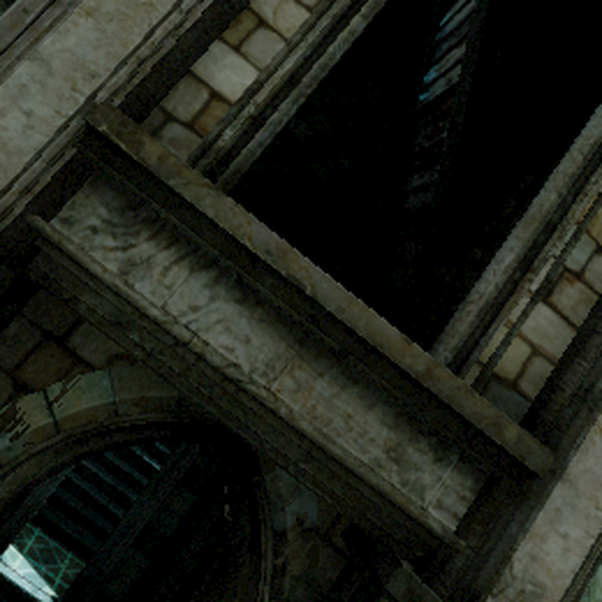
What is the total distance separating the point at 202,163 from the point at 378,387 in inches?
63.5

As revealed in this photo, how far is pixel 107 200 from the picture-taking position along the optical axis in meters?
4.12

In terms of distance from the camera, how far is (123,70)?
392 centimetres

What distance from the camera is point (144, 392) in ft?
17.6

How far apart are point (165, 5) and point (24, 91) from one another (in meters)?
0.85

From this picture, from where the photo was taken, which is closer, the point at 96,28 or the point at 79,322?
the point at 96,28

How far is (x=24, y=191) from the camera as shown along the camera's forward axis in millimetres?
3960

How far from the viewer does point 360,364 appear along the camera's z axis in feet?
13.9

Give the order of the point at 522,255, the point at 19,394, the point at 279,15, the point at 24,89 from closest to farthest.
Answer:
the point at 24,89, the point at 279,15, the point at 522,255, the point at 19,394

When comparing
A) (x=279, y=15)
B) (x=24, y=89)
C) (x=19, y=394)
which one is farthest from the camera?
(x=19, y=394)

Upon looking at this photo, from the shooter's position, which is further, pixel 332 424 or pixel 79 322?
pixel 79 322

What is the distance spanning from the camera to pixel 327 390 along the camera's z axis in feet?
14.2

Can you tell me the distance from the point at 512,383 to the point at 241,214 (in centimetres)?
190

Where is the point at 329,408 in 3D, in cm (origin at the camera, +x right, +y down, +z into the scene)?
(18, 56, 434)

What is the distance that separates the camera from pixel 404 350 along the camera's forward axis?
4205 millimetres

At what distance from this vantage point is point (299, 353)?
430 centimetres

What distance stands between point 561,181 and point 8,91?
3.30 m

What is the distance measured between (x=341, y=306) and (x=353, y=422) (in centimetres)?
67

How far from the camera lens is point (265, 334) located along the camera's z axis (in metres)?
4.27

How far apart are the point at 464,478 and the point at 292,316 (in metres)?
1.37

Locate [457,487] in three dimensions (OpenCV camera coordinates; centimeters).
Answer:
(91, 102, 445)

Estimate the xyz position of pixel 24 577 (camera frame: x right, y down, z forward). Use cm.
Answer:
(-382, 373, 1208)
